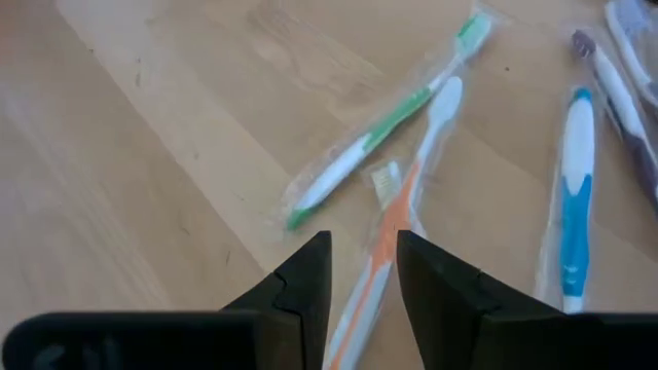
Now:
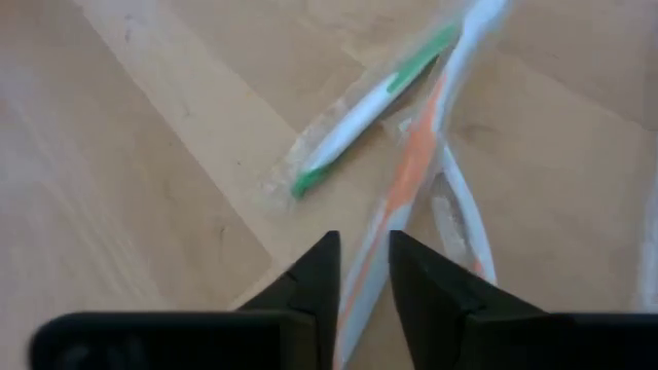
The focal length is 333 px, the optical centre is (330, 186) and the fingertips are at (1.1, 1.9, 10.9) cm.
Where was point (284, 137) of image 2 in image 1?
[279, 180]
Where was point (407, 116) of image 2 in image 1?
[378, 168]
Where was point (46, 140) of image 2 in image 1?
[63, 170]
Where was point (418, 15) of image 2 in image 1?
[389, 86]
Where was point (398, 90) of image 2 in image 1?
[372, 147]
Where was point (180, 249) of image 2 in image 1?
[191, 270]
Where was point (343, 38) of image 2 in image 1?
[328, 99]
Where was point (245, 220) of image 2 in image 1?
[248, 248]
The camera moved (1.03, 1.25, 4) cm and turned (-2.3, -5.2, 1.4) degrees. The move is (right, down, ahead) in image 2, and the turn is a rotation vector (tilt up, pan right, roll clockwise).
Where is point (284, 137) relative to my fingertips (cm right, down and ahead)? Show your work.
Same point in image 1: (279, 180)
Lens distortion: small
Corrected for the turn = (279, 180) rotated by (2.3, 5.2, -1.4) degrees = (309, 168)
Parallax in y = 168 - 137 = 31 px
Pixels from centre = 168 - 186 = -18 px
Depth = (focal length * move down - pixels from centre * move ahead) / parallax = (333 * 1.25 - (-18) * 4) / 31 = (416.25 - (-72)) / 31 = 488.25 / 31 = 15.8 cm
Right of the camera = (x - centre x) * depth / focal length = (284 - 330) * 15.8 / 333 = -2.2 cm
Down from the camera = (y - centre y) * depth / focal length = (137 - 186) * 15.8 / 333 = -2.3 cm
Offset = (right, down, depth) - fingertips = (-2.2, -2.3, 15.8) - (1.1, 1.9, 10.9) = (-3.3, -4.2, 4.9) cm
If I closed now, would that point be between the fingertips? no
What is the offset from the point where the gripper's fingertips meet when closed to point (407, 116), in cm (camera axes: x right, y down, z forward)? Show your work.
Same point in image 1: (378, 168)
Lens distortion: small
Corrected for the turn = (378, 168) rotated by (2.3, 5.2, -1.4) degrees = (409, 153)
Parallax in y = 153 - 116 = 37 px
Pixels from centre = 153 - 186 = -33 px
Depth = (focal length * move down - pixels from centre * move ahead) / parallax = (333 * 1.25 - (-33) * 4) / 37 = (416.25 - (-132)) / 37 = 548.25 / 37 = 14.8 cm
Right of the camera = (x - centre x) * depth / focal length = (407 - 330) * 14.8 / 333 = 3.4 cm
Down from the camera = (y - centre y) * depth / focal length = (116 - 186) * 14.8 / 333 = -3.1 cm
Offset = (right, down, depth) - fingertips = (3.4, -3.1, 14.8) - (1.1, 1.9, 10.9) = (2.3, -5.0, 3.9) cm
If I closed now, would that point be between the fingertips? no
